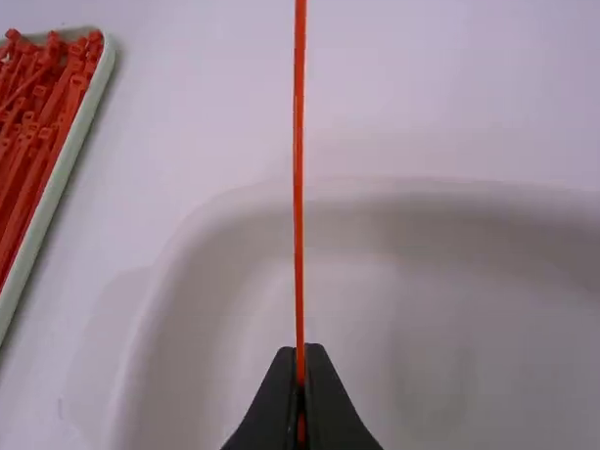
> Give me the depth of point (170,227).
20.5cm.
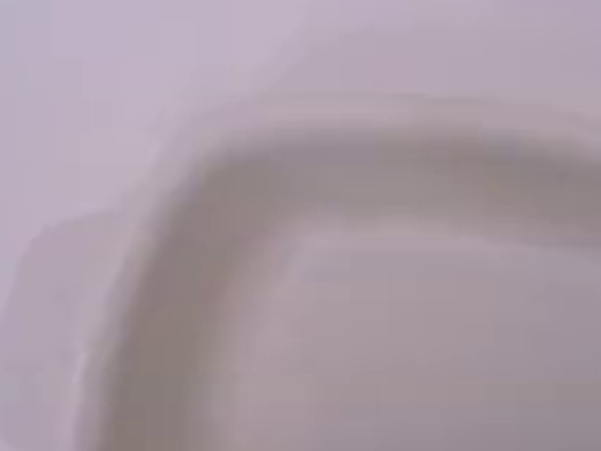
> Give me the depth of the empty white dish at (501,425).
22.2cm.
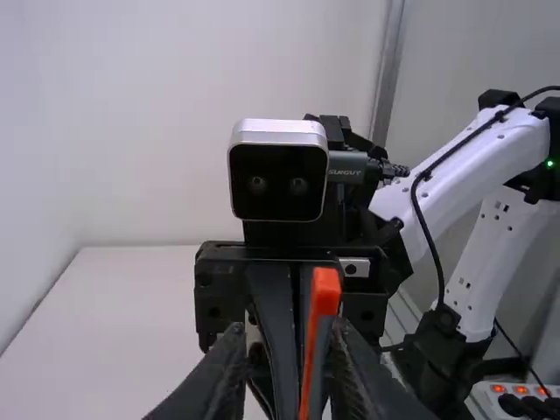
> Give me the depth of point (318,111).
88.2cm.
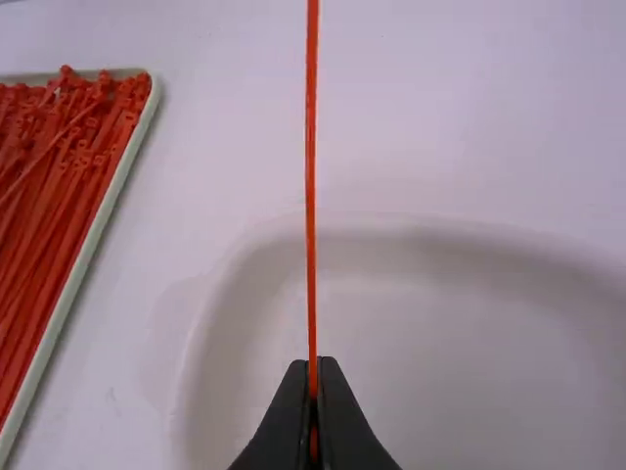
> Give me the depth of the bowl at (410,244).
18.0cm.
